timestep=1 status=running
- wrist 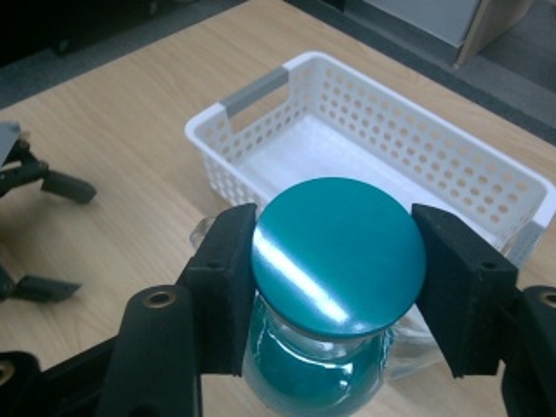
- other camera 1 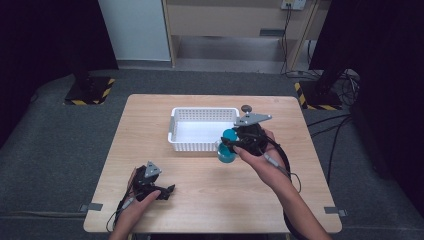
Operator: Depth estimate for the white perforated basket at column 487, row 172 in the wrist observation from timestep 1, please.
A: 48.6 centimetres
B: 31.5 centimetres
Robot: B: 31.5 centimetres
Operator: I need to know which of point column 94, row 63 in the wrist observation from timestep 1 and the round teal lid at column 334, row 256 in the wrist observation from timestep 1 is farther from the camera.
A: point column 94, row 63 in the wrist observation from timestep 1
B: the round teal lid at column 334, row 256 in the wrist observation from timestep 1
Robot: A: point column 94, row 63 in the wrist observation from timestep 1
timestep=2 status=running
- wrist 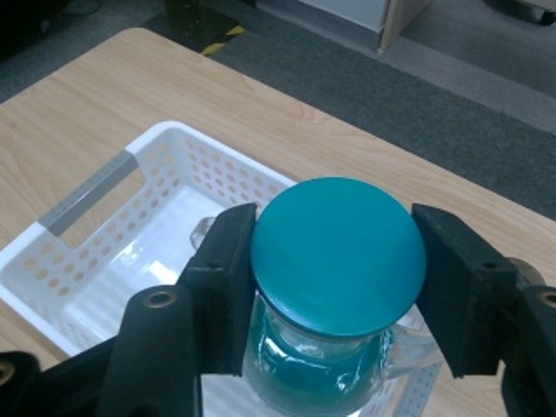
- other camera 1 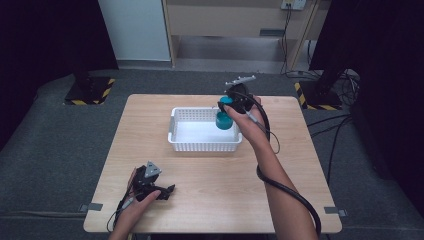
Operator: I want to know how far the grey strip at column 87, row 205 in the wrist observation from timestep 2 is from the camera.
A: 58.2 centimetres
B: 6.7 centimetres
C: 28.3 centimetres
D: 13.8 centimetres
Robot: C: 28.3 centimetres
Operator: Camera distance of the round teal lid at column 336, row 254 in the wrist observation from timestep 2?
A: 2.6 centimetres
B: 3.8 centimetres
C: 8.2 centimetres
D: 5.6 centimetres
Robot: C: 8.2 centimetres
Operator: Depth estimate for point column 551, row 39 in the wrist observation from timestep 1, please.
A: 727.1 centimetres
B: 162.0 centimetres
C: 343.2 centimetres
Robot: B: 162.0 centimetres
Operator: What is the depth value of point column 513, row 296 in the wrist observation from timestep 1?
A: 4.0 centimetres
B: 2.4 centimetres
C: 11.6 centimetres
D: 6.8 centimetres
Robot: D: 6.8 centimetres
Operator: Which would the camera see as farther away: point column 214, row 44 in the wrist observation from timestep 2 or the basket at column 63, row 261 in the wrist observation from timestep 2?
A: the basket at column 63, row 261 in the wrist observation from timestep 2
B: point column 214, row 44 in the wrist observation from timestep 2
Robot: B: point column 214, row 44 in the wrist observation from timestep 2
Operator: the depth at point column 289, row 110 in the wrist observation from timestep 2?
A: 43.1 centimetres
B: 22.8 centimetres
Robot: A: 43.1 centimetres
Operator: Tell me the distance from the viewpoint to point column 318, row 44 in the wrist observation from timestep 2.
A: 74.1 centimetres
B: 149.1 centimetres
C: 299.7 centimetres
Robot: B: 149.1 centimetres
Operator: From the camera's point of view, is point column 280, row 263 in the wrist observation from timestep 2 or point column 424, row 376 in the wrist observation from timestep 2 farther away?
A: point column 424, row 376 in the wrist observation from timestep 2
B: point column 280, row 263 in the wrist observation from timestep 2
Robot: A: point column 424, row 376 in the wrist observation from timestep 2
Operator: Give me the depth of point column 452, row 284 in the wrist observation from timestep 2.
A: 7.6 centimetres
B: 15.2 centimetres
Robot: A: 7.6 centimetres
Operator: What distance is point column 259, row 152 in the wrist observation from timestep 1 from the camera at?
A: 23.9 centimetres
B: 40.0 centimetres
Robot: B: 40.0 centimetres
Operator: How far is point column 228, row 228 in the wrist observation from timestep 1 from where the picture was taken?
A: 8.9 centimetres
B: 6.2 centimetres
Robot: A: 8.9 centimetres
